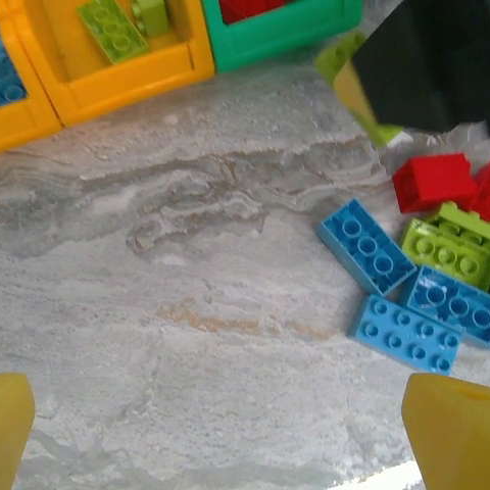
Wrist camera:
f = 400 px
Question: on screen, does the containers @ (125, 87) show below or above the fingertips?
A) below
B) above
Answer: B)

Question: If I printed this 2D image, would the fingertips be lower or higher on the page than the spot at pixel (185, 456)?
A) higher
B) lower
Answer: A)

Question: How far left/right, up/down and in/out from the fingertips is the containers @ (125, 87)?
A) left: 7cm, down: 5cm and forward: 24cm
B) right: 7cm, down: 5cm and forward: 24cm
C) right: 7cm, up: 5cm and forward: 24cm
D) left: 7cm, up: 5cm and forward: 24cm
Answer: D)

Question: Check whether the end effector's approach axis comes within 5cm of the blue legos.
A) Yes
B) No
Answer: B)

